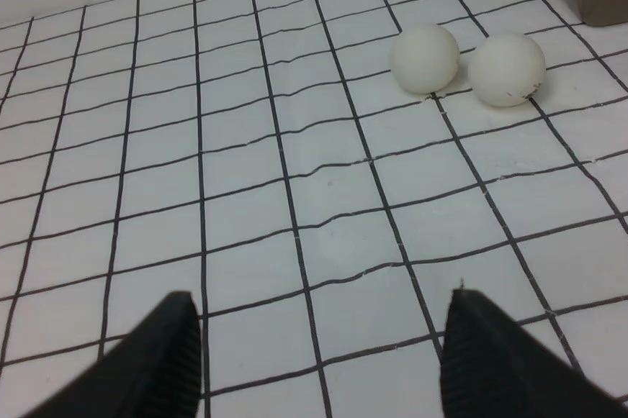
Give me the depth of the plain ball seen at [424, 50]. Reply in plain English. Answer: I'd estimate 37.3 centimetres.
The plain ball seen at [424, 50]: how wide? Reply in plain English. Answer: The plain ball seen at [424, 50]: about 4.0 centimetres.
